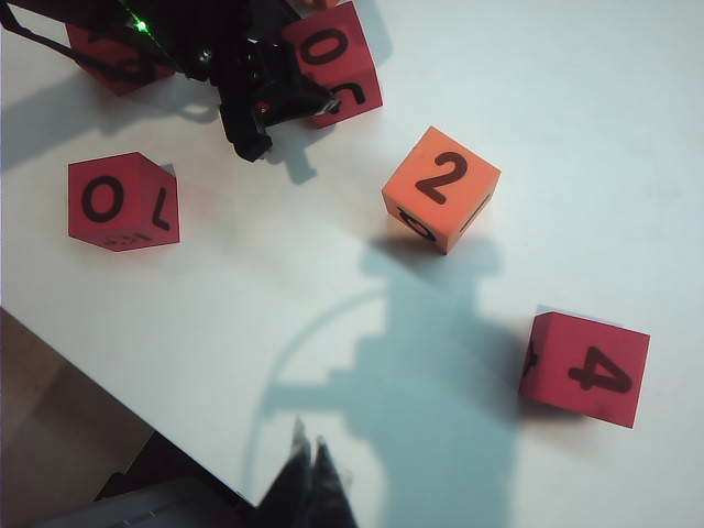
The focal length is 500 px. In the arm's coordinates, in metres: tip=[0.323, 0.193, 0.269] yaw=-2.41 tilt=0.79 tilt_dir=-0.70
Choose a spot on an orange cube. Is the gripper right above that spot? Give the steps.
Orange cube: pixel (443, 184)
Spot straight below the gripper: (398, 401)
Offset right in the picture: about 0.031 m
Offset up in the picture: about 0.126 m
Picture right, in the arm's axes = (cos(yaw), sin(yaw)) = (cos(-2.41), sin(-2.41)) = (-0.744, -0.668)
Picture up, in the arm's axes = (-sin(yaw), cos(yaw)) = (0.668, -0.744)
Move = offset right * picture right + offset up * picture up = 0.031 * (-0.744, -0.668) + 0.126 * (0.668, -0.744) = (0.061, -0.114) m
Goal = tip + move = (0.323, 0.193) + (0.061, -0.114) = (0.384, 0.079) m
Distance to move = sqrt(0.061^2 + (-0.114)^2) = 0.129 m
Lined up (within 0.02 m)? 0.129 >= 0.02, so no
